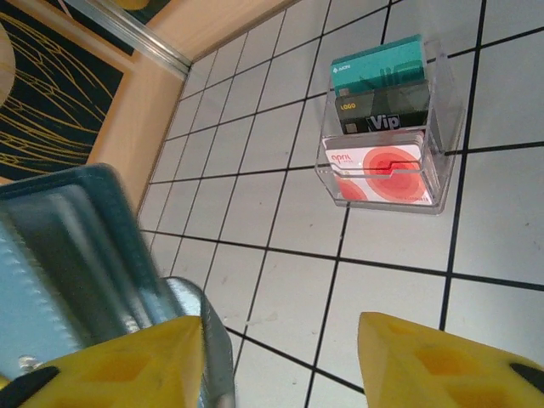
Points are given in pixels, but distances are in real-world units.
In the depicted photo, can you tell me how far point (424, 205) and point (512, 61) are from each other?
0.442 ft

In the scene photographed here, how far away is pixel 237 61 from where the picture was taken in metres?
0.613

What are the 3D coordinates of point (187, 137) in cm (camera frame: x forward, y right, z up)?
(65.6, -16.5, 13.7)

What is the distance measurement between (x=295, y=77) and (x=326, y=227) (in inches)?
9.41

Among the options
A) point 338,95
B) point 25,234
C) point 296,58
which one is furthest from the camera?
point 296,58

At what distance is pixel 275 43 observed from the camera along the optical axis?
53.8cm

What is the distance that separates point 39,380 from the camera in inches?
2.37

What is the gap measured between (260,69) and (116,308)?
519 millimetres

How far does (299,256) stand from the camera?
35.2 centimetres

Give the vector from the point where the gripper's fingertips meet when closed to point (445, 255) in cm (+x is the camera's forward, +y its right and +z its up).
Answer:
(15.9, 12.9, -0.2)

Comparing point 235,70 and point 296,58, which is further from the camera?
point 235,70

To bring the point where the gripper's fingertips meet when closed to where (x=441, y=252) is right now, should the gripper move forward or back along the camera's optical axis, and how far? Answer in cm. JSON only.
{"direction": "forward", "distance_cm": 16.2}

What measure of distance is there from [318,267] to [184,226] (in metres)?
0.286

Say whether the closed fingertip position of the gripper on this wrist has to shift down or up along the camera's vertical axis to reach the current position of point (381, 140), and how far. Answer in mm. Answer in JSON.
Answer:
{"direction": "up", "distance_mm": 87}

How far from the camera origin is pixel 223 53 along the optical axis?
670 millimetres

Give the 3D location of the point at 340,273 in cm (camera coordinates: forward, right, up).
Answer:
(31.1, 6.4, -6.1)

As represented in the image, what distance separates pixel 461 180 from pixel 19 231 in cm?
28.0

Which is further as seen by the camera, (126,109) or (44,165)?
(126,109)

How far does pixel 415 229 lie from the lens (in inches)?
10.84

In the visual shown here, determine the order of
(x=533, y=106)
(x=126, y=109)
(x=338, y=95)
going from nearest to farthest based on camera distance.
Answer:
(x=533, y=106) → (x=338, y=95) → (x=126, y=109)

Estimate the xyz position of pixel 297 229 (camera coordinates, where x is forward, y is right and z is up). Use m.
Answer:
(0.368, 0.028, -0.024)

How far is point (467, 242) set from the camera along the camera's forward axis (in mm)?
244

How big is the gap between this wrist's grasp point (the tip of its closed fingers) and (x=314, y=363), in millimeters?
232

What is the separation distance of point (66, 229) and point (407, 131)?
0.234 metres

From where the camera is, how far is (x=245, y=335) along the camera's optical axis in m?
0.368

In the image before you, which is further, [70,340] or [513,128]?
[513,128]

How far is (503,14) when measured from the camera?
0.933 ft
